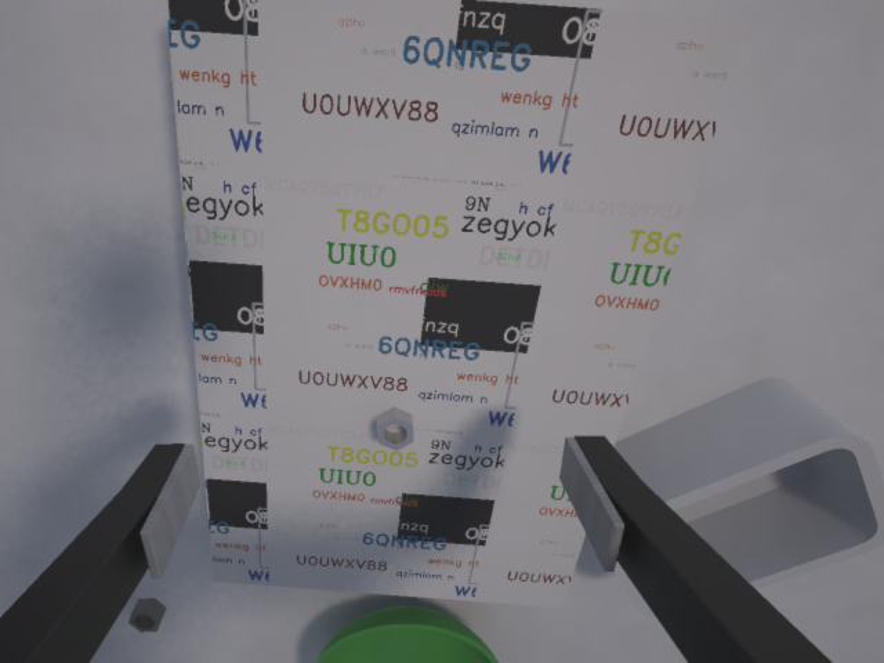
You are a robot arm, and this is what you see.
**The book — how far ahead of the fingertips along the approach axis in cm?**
The approach depth from the fingertips to the book is about 4.2 cm.

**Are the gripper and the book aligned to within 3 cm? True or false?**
false

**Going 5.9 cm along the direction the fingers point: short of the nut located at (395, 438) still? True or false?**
false

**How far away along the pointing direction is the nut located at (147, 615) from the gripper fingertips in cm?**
Along where the gripper points, the separation between its tips and the nut located at (147, 615) is 7.5 cm.

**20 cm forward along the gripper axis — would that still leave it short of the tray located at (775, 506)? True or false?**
false

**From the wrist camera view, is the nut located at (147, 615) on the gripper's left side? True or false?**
true

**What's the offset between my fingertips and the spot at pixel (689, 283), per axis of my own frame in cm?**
Expressed in the hand's own frame, the displacement to the spot at pixel (689, 283) is 12.1 cm to the right, 2.8 cm up and 7.3 cm forward.

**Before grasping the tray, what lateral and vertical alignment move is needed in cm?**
To face the tray head-on, the hand should translate 17.7 cm to the right and 7.2 cm down.

